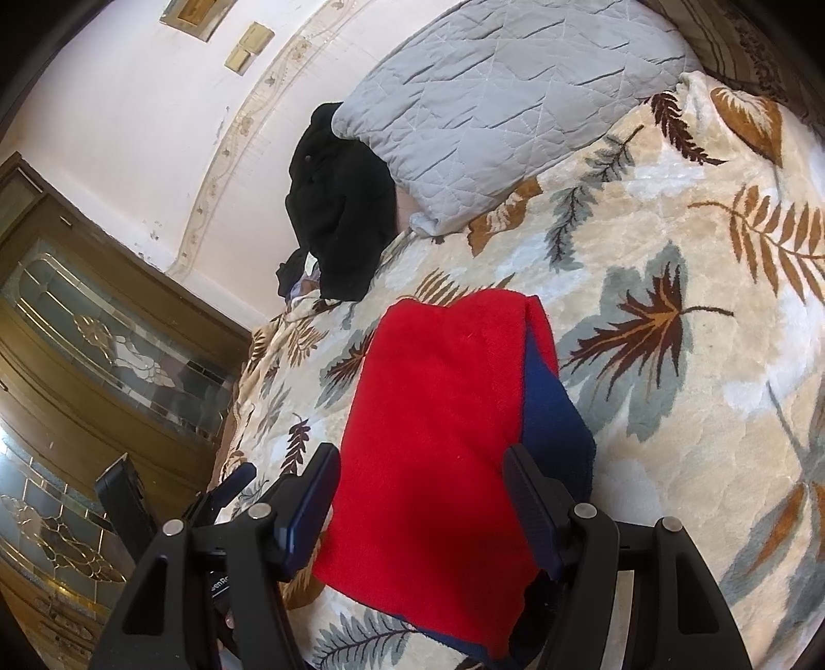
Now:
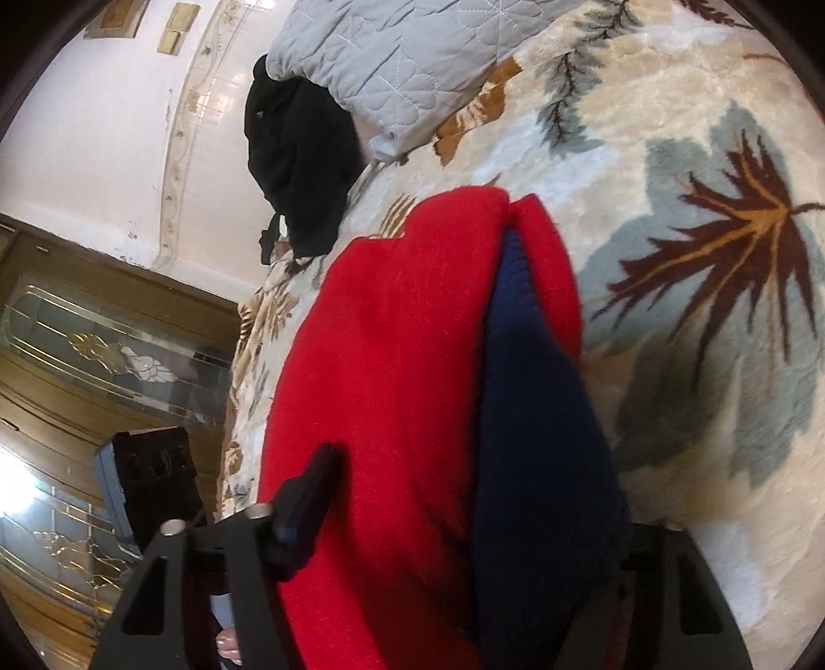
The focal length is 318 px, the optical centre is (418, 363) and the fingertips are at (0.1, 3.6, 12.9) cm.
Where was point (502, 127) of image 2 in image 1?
[521, 237]
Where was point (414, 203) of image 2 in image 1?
[450, 281]
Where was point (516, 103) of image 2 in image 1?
[533, 217]
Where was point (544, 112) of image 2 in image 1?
[551, 233]
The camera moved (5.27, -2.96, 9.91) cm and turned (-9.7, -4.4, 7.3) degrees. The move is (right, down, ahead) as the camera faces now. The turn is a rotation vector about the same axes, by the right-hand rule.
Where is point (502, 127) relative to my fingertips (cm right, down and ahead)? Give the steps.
In image 1: (521, 237)
Lens distortion: too large to triangulate
Estimated depth: about 18.3 cm
Right of the camera: about 6.3 cm
Down from the camera: about -17.7 cm
Offset = (right, down, depth) - fingertips = (6.3, -17.7, 18.3) - (0.1, 3.6, 12.9) = (6.2, -21.3, 5.4) cm
Between the fingers? no
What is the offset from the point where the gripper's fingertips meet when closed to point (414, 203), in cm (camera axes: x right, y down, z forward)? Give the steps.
In image 1: (450, 281)
Lens distortion: small
With the camera's turn undone = (450, 281) rotated by (9.7, 4.4, -7.3) degrees = (463, 214)
Disparity in x = 463 - 414 = 49 px
Pixels from centre = 463 - 418 = 45 px
Depth = (focal length * move right - pixels from centre * move ahead) / disparity = (318 * 5.27 - 45 * 9.91) / 49 = (1675.86 - 445.95) / 49 = 1229.91 / 49 = 25.1 cm
Right of the camera: about -0.3 cm
Down from the camera: about -13.9 cm
Offset = (right, down, depth) - fingertips = (-0.3, -13.9, 25.1) - (0.1, 3.6, 12.9) = (-0.4, -17.5, 12.2) cm
Between the fingers? no
